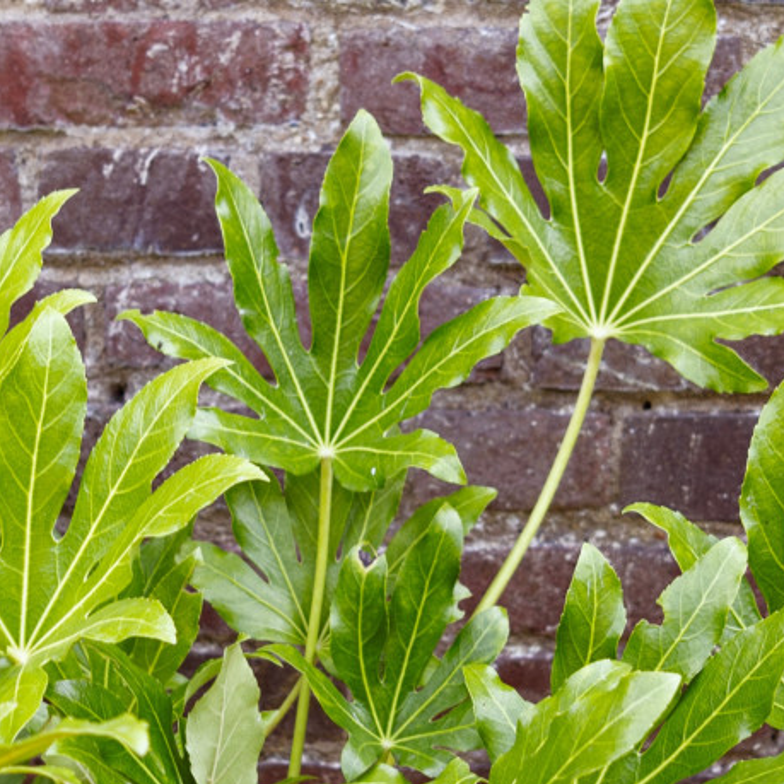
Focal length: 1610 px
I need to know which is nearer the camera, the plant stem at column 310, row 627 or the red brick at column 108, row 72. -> Closer: the plant stem
